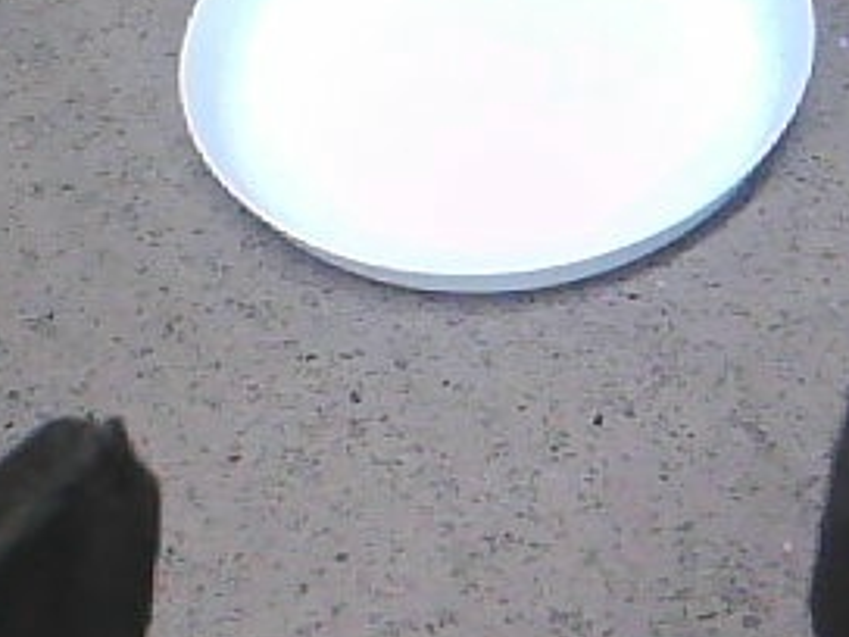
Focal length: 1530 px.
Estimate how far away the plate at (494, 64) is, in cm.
43.9
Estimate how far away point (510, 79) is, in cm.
45.2
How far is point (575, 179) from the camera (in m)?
0.423
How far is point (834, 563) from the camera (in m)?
0.112
